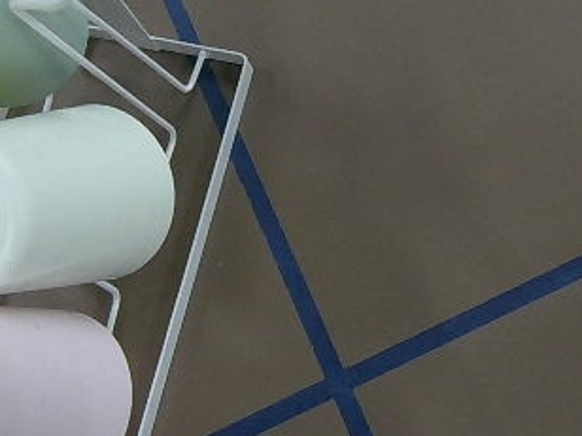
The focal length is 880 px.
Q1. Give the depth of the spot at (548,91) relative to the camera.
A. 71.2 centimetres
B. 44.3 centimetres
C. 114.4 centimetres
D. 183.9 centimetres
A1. B. 44.3 centimetres

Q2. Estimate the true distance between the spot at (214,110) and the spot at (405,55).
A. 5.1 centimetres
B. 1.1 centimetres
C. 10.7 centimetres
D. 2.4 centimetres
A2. C. 10.7 centimetres

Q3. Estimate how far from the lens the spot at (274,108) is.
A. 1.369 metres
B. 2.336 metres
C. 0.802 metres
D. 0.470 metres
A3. D. 0.470 metres

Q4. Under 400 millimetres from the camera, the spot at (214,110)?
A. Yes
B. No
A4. B. No

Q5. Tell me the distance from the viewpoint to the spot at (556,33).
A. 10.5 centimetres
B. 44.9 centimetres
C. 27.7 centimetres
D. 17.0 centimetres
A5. B. 44.9 centimetres

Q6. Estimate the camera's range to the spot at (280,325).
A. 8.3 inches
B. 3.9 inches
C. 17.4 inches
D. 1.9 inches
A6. C. 17.4 inches

